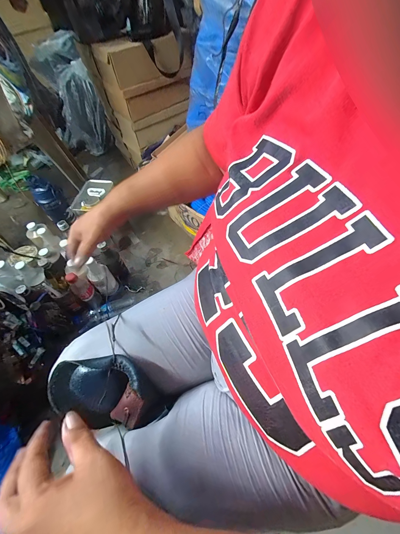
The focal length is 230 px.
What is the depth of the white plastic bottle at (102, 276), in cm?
78.8
